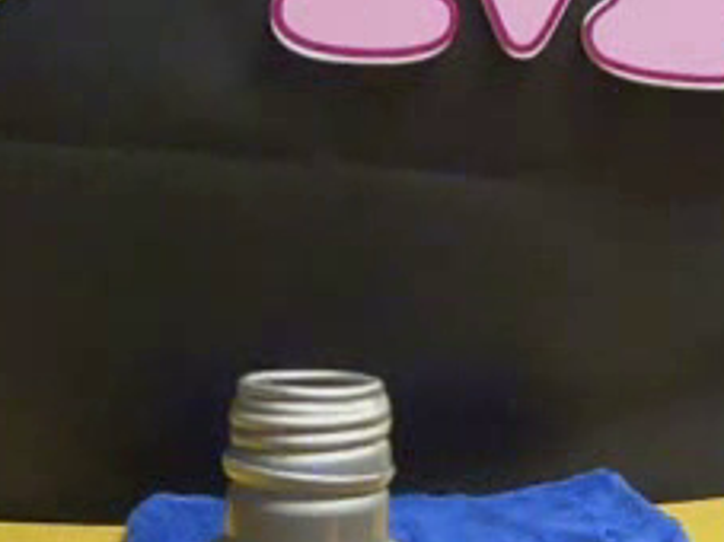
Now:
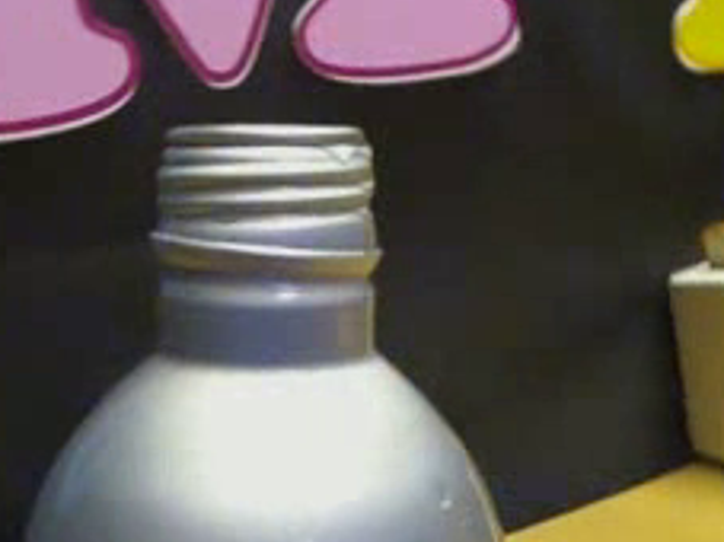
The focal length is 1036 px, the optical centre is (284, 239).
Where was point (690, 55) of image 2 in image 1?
out of view
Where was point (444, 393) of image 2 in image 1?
[635, 362]
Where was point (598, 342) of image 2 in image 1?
out of view
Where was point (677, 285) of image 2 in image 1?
out of view
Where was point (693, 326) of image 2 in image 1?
out of view
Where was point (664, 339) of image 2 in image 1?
out of view
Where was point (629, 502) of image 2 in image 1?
out of view
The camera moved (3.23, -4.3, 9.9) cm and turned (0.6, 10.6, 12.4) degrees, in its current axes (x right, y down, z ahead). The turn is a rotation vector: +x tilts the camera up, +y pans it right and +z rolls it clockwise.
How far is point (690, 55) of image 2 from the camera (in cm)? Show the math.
Same point in image 1: out of view, so can't triangulate
Estimated depth ~ 65.7 cm
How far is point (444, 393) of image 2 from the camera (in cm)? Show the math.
Same point in image 1: (635, 362)
Lens distortion: too large to triangulate
Estimated depth ~ 61.8 cm
